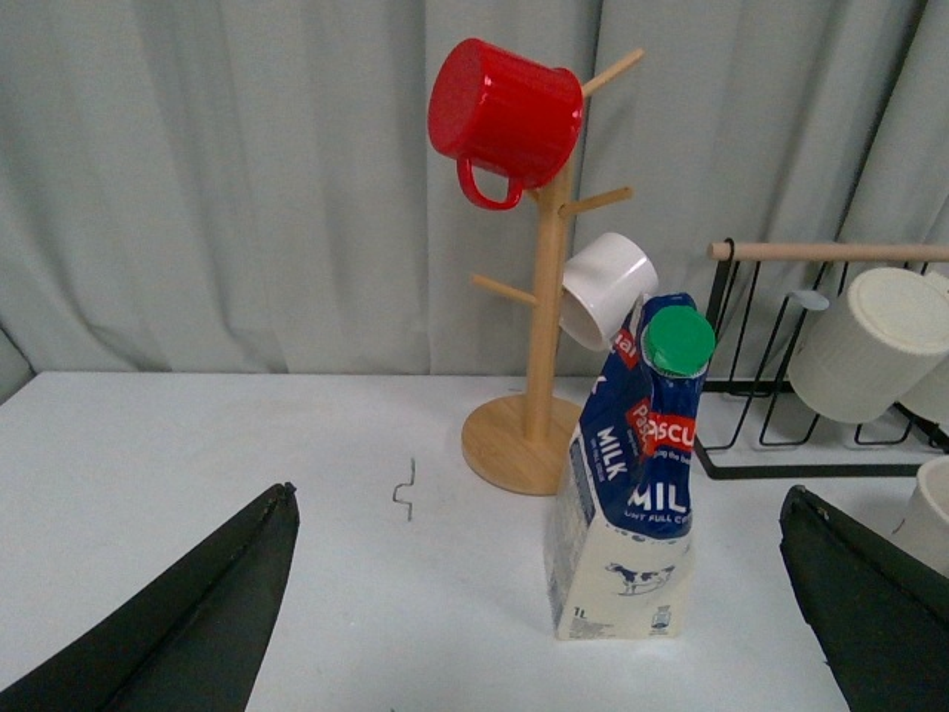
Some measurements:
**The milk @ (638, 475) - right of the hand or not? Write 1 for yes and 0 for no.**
1

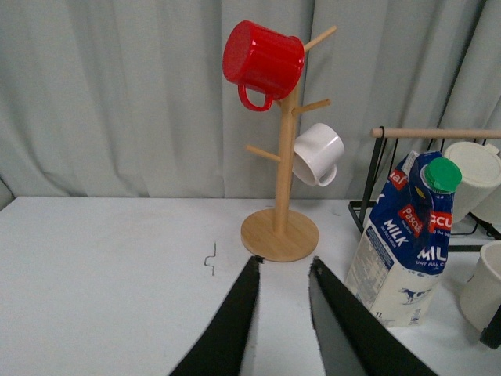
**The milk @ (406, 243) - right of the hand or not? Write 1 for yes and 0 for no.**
1

